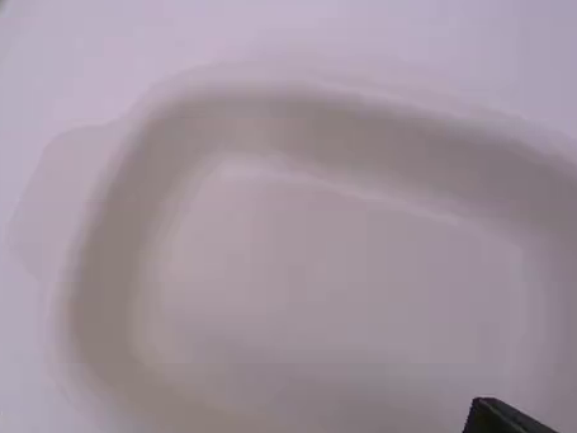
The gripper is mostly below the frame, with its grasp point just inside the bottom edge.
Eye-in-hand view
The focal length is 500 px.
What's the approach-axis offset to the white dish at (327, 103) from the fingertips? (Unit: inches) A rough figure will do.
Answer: Approximately 5 in.
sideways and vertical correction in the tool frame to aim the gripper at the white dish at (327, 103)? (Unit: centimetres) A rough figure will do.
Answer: 4 cm right, then 4 cm up.
